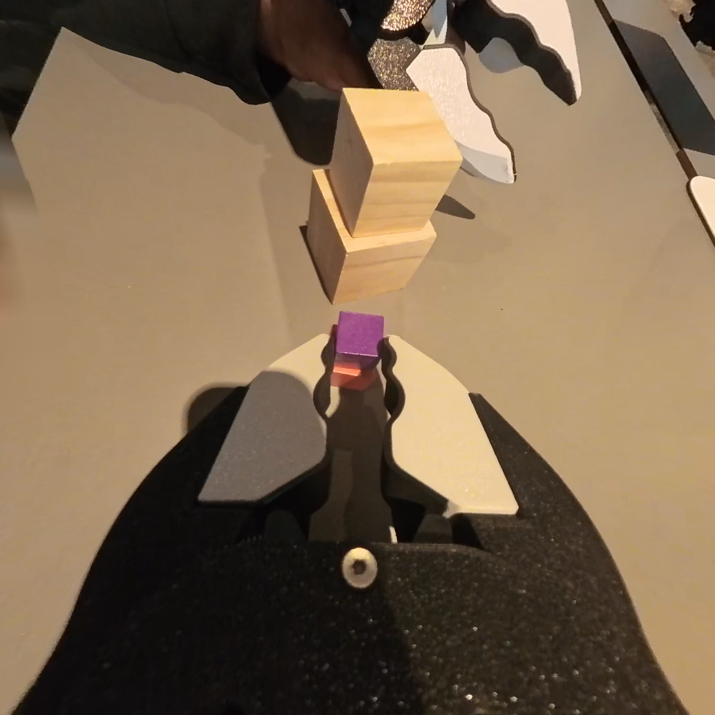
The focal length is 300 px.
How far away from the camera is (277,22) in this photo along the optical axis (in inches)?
7.44

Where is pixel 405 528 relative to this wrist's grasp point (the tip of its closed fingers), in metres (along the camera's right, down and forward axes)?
(0.025, 0.097, 0.008)

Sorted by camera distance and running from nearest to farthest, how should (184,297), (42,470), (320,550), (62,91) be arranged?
(320,550) → (42,470) → (184,297) → (62,91)

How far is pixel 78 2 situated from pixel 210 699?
1.190ft

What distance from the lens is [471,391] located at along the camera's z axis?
18.5 cm

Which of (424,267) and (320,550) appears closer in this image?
(320,550)

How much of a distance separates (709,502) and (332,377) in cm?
26.0

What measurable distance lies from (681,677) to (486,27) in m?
0.369

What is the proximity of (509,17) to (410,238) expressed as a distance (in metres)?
0.134

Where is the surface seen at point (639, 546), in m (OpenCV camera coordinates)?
(0.165, 0.111, 0.175)

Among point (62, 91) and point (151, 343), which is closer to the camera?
point (151, 343)

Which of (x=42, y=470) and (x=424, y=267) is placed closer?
(x=42, y=470)

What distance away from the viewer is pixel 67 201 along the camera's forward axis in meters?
0.171

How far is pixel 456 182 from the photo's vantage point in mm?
247

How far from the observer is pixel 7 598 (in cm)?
11.3

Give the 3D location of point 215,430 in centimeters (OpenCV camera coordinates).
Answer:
(-3.6, 1.9, 7.7)

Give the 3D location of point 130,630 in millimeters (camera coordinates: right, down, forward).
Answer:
(-32, 38, 42)

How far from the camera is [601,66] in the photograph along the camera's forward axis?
1.224 ft

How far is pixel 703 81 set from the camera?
16.83 inches

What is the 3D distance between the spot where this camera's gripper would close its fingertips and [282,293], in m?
0.065

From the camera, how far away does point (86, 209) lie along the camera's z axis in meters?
0.171

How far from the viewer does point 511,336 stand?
0.679ft

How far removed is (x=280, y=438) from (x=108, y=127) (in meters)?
0.248

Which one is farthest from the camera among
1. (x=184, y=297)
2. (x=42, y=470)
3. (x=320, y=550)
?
(x=184, y=297)

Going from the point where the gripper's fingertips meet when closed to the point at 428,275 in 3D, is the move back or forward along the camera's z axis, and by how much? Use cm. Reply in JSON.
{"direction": "forward", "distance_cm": 6.6}

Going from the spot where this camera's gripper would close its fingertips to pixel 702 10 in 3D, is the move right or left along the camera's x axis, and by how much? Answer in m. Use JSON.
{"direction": "right", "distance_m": 1.993}

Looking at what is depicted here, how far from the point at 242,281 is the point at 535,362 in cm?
19.7
